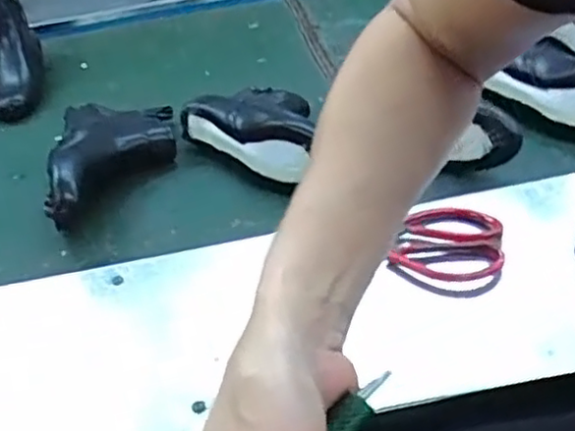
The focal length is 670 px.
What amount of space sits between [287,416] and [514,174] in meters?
0.55

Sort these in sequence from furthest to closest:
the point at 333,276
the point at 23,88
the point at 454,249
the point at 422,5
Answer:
the point at 23,88 → the point at 454,249 → the point at 422,5 → the point at 333,276

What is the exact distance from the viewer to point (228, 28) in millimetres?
1212

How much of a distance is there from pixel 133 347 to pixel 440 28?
505 mm

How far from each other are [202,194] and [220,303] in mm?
142

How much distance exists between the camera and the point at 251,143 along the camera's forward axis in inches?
31.36

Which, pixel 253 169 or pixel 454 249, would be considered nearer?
pixel 454 249

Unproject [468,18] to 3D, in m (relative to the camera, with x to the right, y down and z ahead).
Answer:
(0.097, -0.107, 0.366)

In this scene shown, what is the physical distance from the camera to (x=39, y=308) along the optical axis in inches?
26.63

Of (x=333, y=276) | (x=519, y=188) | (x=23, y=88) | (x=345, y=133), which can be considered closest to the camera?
(x=333, y=276)

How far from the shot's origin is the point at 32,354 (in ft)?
2.27

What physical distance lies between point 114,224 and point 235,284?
0.15m

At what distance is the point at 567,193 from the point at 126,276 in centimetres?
46.5

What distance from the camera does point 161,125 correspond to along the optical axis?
0.90m

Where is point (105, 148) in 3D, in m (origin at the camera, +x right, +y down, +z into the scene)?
(-0.223, -0.082, 0.813)

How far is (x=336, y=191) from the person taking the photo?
32.1cm

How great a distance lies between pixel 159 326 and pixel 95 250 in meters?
0.11

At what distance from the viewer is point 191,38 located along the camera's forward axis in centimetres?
122.2

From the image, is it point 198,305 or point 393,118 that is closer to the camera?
point 393,118

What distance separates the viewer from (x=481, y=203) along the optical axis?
27.85 inches

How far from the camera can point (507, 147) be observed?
2.474 ft

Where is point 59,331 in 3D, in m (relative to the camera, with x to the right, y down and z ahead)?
(-0.237, 0.121, 0.694)

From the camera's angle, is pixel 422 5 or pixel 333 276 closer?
pixel 333 276
